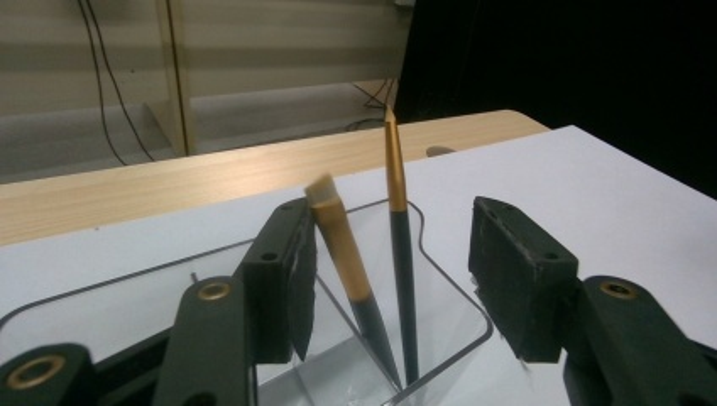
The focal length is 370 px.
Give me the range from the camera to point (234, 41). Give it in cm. approx. 129.9 cm
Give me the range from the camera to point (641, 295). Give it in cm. approx. 6.3 cm
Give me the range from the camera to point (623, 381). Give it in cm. approx. 4.9 cm
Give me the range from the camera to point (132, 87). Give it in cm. approx. 116.9 cm
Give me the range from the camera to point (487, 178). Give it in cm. approx. 38.6 cm
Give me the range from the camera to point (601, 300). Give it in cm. approx. 6.2 cm
